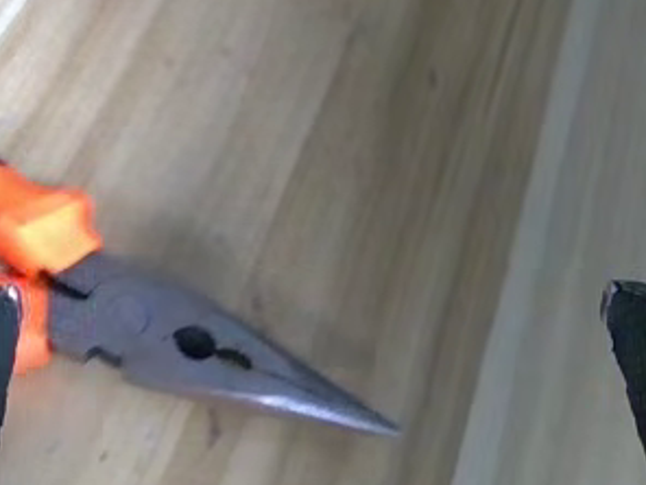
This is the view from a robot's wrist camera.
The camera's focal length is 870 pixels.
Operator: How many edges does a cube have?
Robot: A cube has 12 edges.
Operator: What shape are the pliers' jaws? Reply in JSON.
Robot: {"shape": "long and tapered to a point"}
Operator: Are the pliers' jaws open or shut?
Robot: The pliers' jaws are shut.
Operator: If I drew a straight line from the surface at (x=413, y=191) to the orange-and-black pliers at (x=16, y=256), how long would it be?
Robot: About 9.6 cm
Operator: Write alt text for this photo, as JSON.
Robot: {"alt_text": "Needle-nose pliers with orange handles lying on a wooden surface, with dark gripper tips at the left and right edges."}
